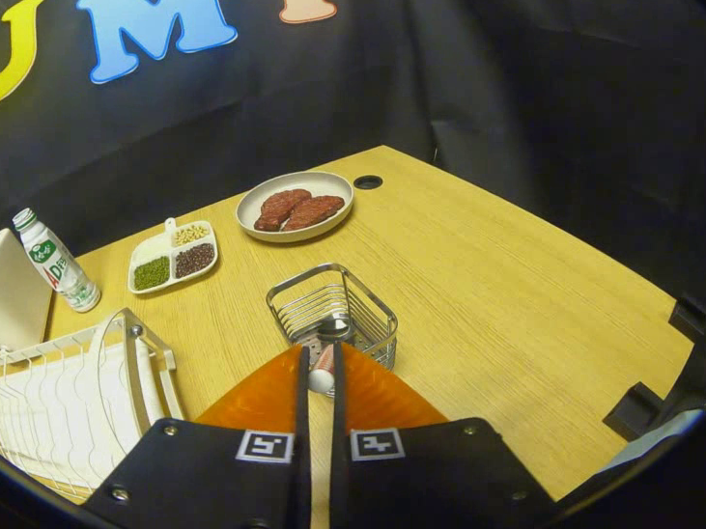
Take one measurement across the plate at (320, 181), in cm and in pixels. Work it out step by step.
Real span ≈ 18.9 cm
Opposite edges: (237, 217), (353, 196)
Apparent span = sqrt((353 - 237)^2 + (217 - 196)^2) = 118 px
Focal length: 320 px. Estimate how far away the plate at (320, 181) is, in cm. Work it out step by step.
Distance from the camera = focal length * real span / apparent span = 320 * 18.9 / 118 = 51.3 cm
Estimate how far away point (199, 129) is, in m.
0.663
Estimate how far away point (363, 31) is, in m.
0.748
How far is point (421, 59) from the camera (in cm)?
81.5
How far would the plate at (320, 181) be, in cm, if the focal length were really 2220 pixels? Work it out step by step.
Distance from the camera = focal length * real span / apparent span = 2220 * 18.9 / 118 = 355.6 cm
